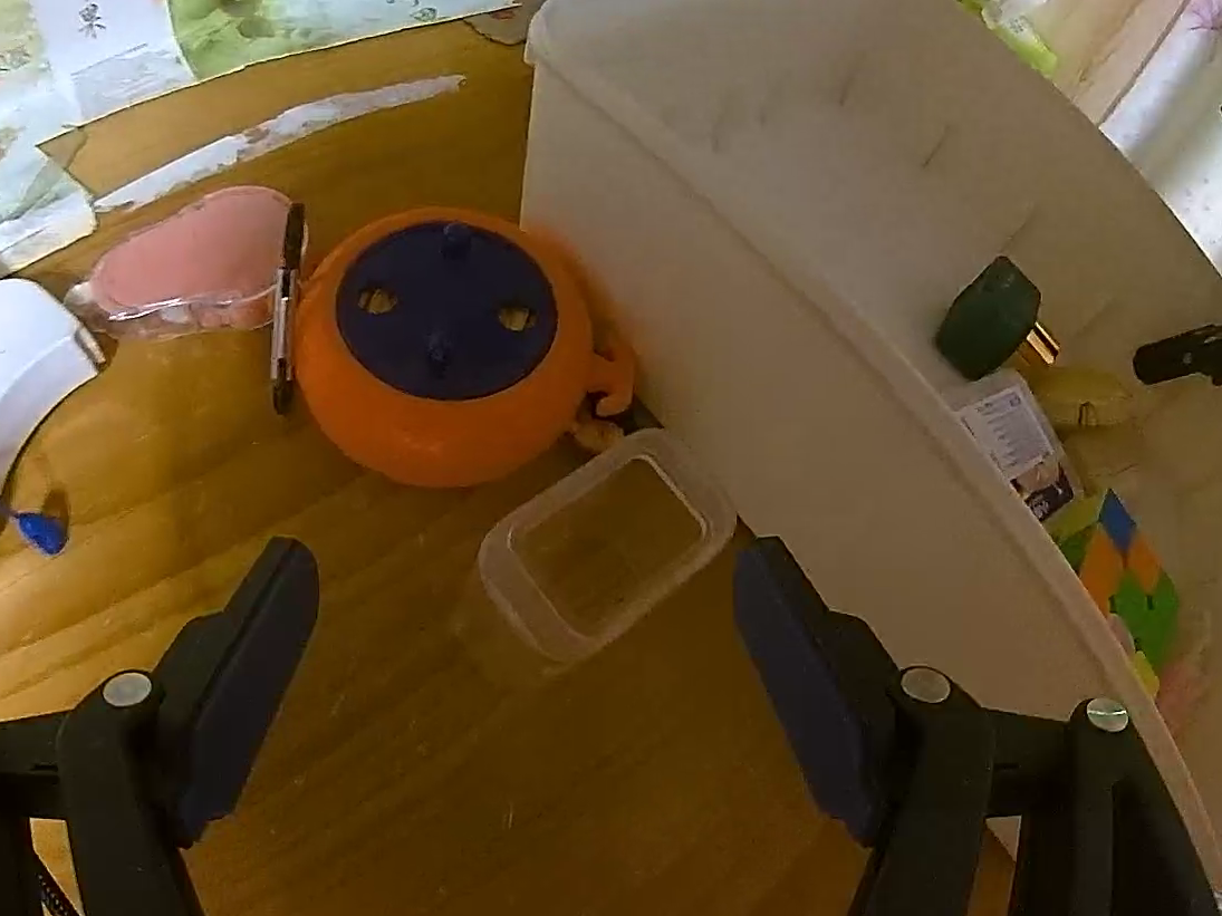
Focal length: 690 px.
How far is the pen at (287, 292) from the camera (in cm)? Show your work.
True span ≈ 5.3 cm
Edge pixels: (279, 413), (294, 203)
Apparent span = √((294 − 279)² + (413 − 203)²) = 211 px
Depth = focal length × true span / apparent span = 690 × 5.3 / 211 = 17.3 cm
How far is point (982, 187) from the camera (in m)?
0.27
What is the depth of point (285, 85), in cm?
25.0
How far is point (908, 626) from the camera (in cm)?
13.8
